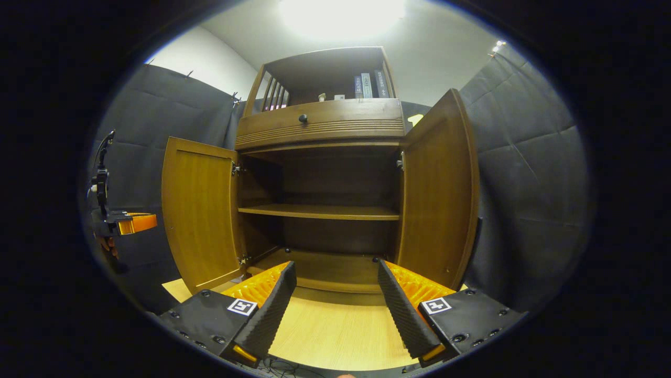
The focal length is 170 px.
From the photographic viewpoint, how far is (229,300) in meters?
0.06

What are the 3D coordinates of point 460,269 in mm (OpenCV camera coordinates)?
(145, 102, 140)

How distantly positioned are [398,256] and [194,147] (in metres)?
0.70

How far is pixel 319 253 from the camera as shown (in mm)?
844

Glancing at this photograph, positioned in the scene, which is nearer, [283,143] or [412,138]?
[412,138]

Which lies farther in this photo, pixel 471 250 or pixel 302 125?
pixel 302 125

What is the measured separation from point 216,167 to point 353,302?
2.365 feet

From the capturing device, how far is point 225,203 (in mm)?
501

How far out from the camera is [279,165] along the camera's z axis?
812mm

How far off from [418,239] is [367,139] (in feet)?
1.06

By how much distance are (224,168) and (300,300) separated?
0.60 metres

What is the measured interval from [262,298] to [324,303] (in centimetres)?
56.5

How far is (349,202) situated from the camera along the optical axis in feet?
2.69

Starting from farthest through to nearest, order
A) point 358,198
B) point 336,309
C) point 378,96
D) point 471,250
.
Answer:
point 358,198
point 378,96
point 336,309
point 471,250

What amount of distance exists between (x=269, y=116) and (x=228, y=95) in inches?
59.10

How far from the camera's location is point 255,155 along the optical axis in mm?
588

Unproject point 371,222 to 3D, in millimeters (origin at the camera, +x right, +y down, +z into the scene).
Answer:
(182, 173, 845)

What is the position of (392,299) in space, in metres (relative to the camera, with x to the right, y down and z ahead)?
(0.041, 0.088, 0.096)

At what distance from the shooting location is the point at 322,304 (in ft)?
1.61

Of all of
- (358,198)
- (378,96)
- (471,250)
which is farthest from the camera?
(358,198)

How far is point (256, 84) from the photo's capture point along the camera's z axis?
1.933 feet

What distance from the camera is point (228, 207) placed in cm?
51.4

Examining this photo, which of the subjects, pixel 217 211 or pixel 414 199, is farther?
pixel 217 211
